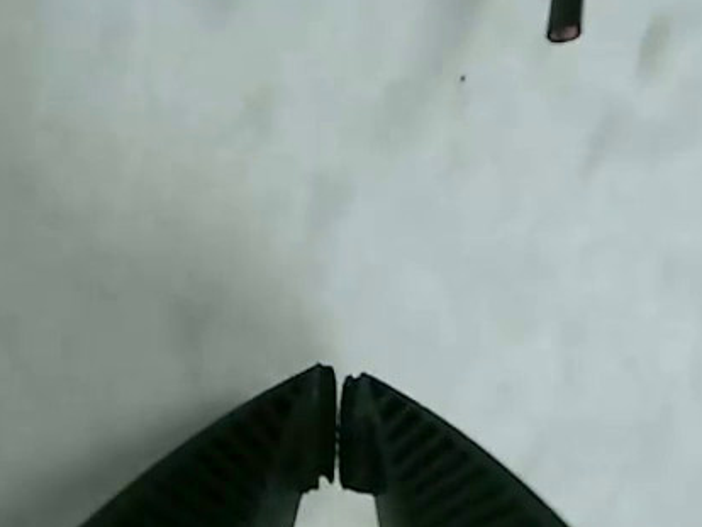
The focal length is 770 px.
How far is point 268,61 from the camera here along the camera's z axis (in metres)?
0.138

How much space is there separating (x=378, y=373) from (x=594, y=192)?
5.4 centimetres

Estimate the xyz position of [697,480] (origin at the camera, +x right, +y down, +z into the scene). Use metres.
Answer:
(0.067, 0.042, 0.148)

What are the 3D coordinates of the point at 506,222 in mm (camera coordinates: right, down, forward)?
(29, -8, 144)

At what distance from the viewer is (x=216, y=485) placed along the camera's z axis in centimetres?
10.0

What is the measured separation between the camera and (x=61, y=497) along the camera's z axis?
12.6 cm

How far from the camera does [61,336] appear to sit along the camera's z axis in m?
0.128

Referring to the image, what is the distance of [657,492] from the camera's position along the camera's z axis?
0.483ft

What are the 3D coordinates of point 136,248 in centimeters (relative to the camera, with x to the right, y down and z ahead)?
(-3.7, -0.3, 13.1)

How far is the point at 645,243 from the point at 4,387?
118 millimetres

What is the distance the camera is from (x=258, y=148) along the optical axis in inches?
5.39

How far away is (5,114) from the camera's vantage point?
12.9cm

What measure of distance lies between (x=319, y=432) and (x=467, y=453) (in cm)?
2.5

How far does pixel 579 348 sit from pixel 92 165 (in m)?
0.094

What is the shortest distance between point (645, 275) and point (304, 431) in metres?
0.076

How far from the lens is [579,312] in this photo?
0.476 ft

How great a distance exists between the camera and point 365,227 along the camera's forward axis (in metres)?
0.139

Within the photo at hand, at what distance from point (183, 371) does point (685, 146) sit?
10.4 cm
